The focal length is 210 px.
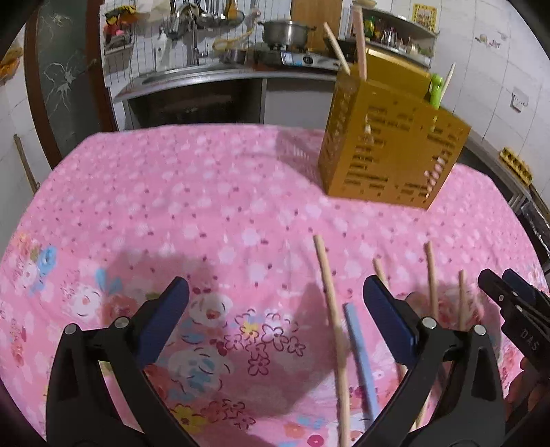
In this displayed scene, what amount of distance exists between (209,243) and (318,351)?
120 mm

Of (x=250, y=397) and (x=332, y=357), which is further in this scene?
(x=332, y=357)

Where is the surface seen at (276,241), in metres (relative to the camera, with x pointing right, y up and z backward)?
(0.001, -0.019, -0.179)

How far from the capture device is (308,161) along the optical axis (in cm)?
27.0

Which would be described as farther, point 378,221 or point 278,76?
point 278,76

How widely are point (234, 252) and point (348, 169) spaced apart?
137mm

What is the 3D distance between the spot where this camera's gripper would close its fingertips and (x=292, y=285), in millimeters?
31

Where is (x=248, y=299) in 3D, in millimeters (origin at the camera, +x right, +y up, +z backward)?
(-19, -57, -143)

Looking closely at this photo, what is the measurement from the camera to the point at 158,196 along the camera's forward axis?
0.666 feet

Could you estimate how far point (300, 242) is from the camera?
0.594 ft

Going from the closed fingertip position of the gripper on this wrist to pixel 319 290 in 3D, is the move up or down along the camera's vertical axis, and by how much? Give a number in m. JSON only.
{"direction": "down", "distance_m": 0.019}

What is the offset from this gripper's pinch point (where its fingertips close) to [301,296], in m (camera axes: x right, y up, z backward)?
(0.020, -0.022, -0.018)

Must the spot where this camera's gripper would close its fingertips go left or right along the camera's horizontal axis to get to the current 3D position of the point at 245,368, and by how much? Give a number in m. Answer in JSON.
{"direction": "left", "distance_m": 0.018}

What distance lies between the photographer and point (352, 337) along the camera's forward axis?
0.127 meters

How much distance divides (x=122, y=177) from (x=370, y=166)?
0.297 m

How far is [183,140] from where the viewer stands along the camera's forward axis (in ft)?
0.951

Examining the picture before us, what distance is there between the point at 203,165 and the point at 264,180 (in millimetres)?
80

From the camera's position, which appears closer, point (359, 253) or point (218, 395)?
point (218, 395)

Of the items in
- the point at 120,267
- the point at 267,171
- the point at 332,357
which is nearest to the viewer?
the point at 332,357

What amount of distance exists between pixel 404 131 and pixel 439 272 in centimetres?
14.7

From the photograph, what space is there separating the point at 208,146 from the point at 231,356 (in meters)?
0.258

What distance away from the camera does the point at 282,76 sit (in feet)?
2.562

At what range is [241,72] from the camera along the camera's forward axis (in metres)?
0.711

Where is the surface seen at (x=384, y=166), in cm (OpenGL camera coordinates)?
(11.4, 5.5, -19.5)

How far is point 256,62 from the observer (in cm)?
98.3

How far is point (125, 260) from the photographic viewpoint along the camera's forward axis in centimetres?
14.8

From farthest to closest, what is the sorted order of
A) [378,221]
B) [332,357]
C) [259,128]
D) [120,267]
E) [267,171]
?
[259,128], [267,171], [378,221], [120,267], [332,357]
